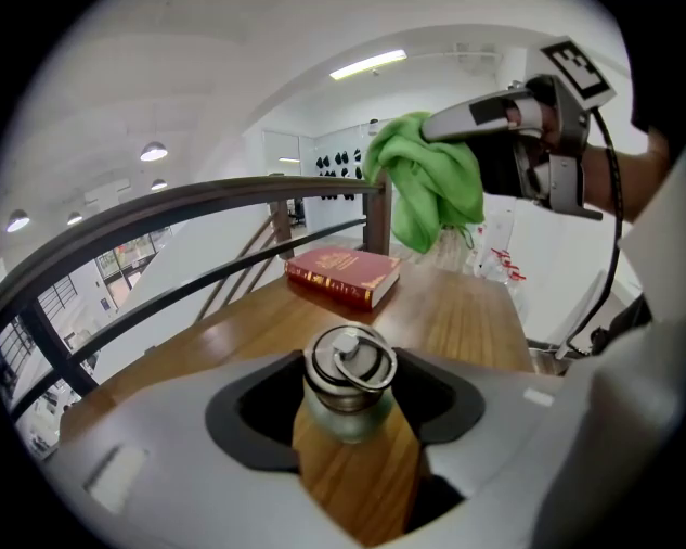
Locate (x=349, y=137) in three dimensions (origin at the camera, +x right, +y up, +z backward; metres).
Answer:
(0.115, 2.735, -2.638)

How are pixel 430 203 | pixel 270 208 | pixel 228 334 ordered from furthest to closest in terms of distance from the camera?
pixel 270 208
pixel 228 334
pixel 430 203

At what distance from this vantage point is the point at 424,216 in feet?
0.437

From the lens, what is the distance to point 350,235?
3679mm

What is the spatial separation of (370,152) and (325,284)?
261 millimetres

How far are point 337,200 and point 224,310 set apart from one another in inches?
137.83

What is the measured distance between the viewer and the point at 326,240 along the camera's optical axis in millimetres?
3464

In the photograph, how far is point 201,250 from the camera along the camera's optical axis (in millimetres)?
1392

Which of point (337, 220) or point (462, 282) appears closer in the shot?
point (462, 282)

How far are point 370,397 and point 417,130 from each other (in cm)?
20.8

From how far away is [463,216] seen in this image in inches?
4.85

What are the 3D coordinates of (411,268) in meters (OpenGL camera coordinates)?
(0.200, 0.017, -0.452)

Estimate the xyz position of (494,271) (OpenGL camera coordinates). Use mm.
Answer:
(1476, 19, -1226)

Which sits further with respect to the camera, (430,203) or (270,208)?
(270,208)

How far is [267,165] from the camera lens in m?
2.637

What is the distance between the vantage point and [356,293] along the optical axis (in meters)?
0.307

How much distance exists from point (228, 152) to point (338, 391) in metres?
3.876

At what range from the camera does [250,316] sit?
0.306m

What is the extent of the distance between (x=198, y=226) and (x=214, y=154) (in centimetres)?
262.2

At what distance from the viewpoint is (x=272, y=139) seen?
8.066ft

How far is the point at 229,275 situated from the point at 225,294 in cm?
163.7

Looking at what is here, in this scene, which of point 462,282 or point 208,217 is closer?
point 462,282

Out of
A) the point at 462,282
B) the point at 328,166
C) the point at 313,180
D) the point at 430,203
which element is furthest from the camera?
the point at 328,166
